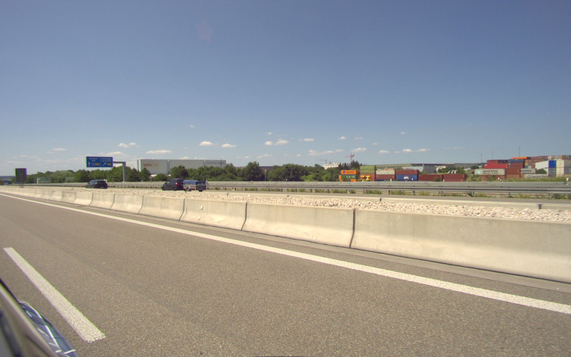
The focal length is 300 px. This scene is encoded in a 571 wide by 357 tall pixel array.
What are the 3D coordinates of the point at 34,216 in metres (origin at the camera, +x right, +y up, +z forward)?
(-10.94, -1.67, 13.16)

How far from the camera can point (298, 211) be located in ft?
24.2

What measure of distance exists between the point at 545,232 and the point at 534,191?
724 inches

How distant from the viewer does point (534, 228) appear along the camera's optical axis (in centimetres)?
445

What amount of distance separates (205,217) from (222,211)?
82 cm

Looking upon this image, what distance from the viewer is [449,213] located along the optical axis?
5217 mm

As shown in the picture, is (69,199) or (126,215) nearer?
(126,215)

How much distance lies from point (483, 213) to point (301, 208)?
12.2ft

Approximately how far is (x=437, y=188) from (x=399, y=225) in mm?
18788

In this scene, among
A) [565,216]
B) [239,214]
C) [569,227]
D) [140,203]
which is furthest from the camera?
[140,203]

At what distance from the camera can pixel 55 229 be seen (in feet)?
30.6

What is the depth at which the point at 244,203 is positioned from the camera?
8.73m

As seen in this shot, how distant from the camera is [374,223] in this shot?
6.05m

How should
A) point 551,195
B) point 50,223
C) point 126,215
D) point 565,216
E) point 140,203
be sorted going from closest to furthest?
1. point 565,216
2. point 50,223
3. point 126,215
4. point 140,203
5. point 551,195

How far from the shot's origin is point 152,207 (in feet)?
41.3

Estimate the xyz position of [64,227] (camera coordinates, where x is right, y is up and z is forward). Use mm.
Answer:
(-7045, -1585, 9631)

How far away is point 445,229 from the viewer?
5.23 m

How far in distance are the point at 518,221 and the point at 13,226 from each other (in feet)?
45.3

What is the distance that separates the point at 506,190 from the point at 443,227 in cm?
1842

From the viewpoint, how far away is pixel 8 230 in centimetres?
925

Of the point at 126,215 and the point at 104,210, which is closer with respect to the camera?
the point at 126,215

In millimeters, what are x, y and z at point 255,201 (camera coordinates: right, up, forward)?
(-809, -744, 9368)

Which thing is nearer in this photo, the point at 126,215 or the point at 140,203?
the point at 126,215
